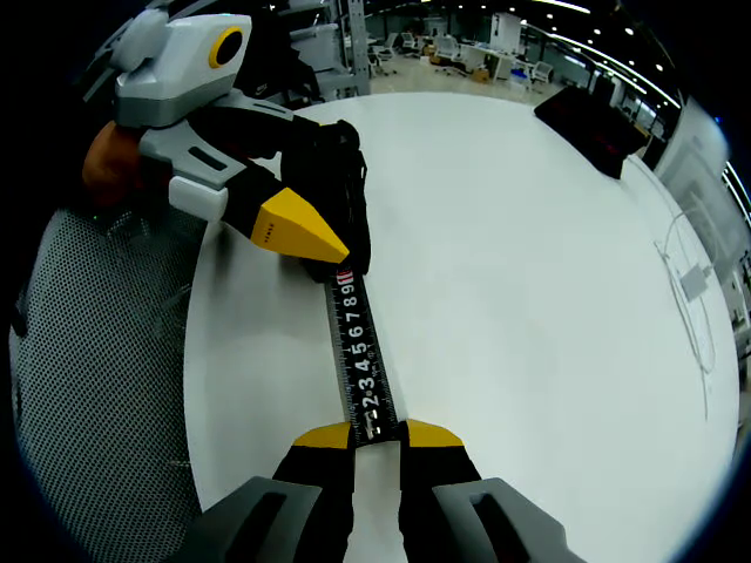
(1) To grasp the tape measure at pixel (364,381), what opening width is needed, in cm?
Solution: 2.4 cm
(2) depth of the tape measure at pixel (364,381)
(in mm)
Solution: 115 mm
